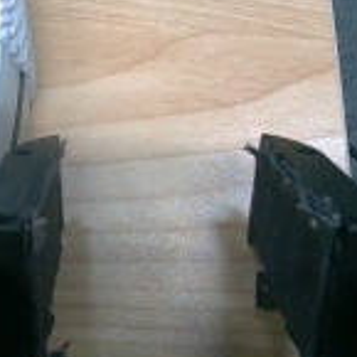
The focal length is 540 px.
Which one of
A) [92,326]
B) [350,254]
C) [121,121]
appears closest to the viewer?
[350,254]

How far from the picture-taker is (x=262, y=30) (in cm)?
14.5

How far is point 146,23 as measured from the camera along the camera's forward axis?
0.470ft

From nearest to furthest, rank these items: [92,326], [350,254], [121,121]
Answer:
[350,254] < [92,326] < [121,121]

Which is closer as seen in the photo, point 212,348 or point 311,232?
point 311,232

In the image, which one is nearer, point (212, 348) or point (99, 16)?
point (212, 348)

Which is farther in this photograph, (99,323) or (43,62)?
(43,62)

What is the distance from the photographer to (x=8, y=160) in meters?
0.09

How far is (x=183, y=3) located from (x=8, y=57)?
0.06m

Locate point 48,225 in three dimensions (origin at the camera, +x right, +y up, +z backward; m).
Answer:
(-0.019, -0.007, -0.078)

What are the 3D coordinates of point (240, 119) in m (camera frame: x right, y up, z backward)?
(0.014, 0.014, -0.131)

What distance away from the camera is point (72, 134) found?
125mm

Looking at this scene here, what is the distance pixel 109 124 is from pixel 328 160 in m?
0.06

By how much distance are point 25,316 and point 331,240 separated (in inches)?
1.61

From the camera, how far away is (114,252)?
11.3 centimetres

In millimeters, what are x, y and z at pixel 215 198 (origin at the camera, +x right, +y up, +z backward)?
(8, -4, -121)

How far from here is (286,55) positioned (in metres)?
0.14

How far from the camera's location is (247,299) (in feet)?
0.36

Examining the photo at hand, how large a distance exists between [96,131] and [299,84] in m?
0.05

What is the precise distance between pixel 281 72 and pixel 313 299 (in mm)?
75

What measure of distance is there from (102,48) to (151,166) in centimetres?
3.8

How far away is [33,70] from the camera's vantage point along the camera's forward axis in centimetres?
12.2

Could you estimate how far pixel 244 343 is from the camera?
10.7 cm
